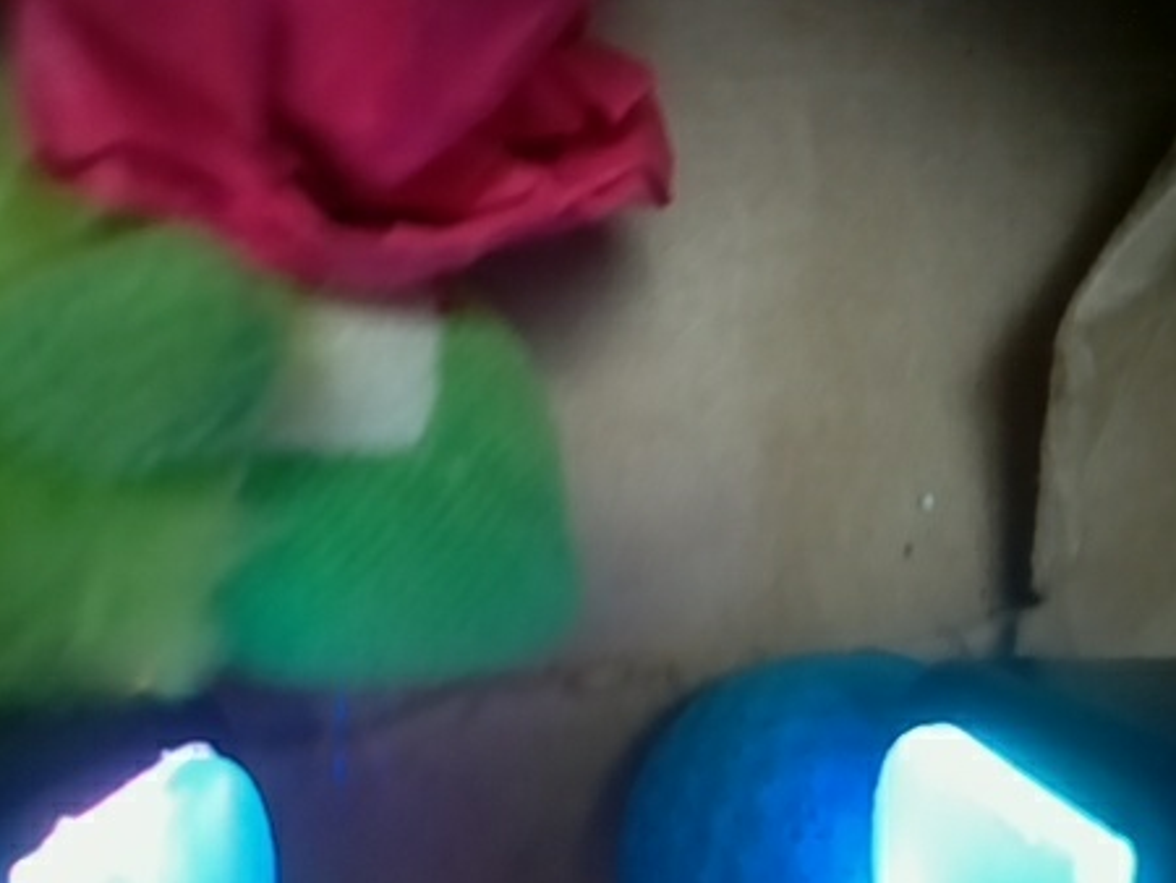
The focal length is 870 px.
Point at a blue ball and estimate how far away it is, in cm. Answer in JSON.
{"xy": [746, 832], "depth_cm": 8.0}
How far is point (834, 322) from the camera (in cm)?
9.4
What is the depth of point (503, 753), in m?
0.088
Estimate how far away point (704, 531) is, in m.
0.092
